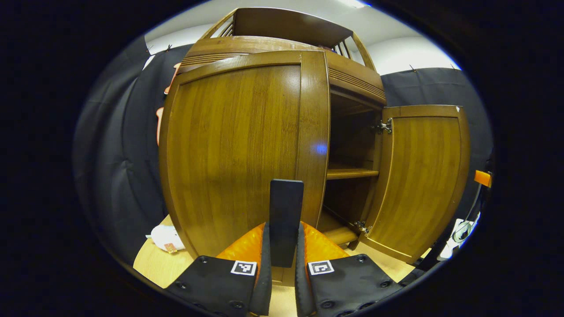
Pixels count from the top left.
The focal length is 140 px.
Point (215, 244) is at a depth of 0.197 metres.
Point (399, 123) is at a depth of 0.261 metres.
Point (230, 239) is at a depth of 0.188 metres.
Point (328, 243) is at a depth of 0.083 metres.
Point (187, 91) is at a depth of 0.158 metres.
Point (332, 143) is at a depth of 0.589 metres.
